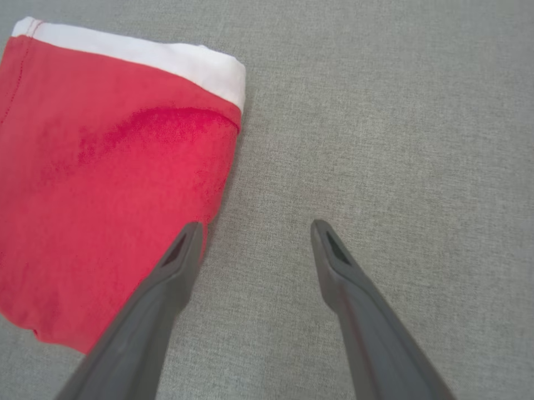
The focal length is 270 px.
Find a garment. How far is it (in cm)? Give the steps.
Pixel: (88, 163)
Endpoints: (8, 319), (156, 43)
Size in pixels = sqrt((156 - 8)**2 + (319 - 43)**2) = 313 px
True size ~ 17.4 cm
Distance = focal length * true size / size in pixels = 270 * 17.4 / 313 = 15.0 cm
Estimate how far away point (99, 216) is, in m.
0.15
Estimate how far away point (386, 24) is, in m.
0.20
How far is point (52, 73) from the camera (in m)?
0.16
